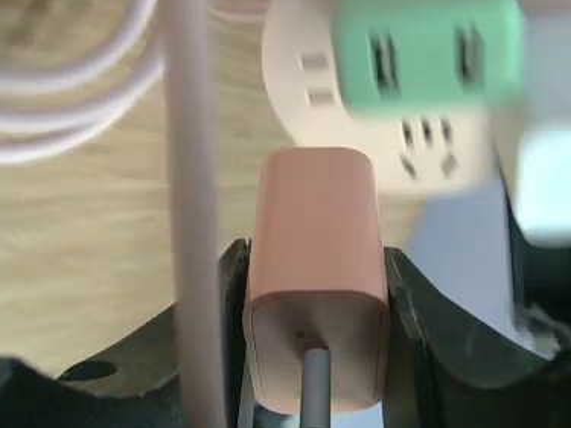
What is the true 3D distance from the pink plug at (317, 309) to pixel (267, 297)? Answer: 0.9 centimeters
How far into the scene is pixel (267, 297), counting from the camera? Answer: 10.6 centimeters
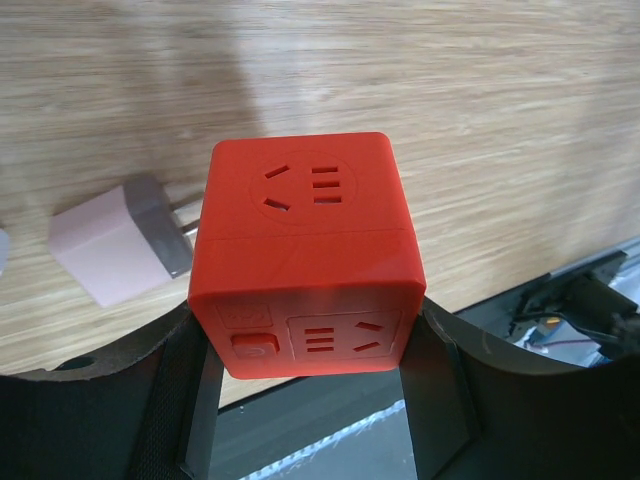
What is the true 3D distance from pixel (565, 137) to the pink plug at (106, 240)? Answer: 32.9 centimeters
How far into the scene is pixel (503, 437), counting from the camera? Answer: 6.3 centimeters
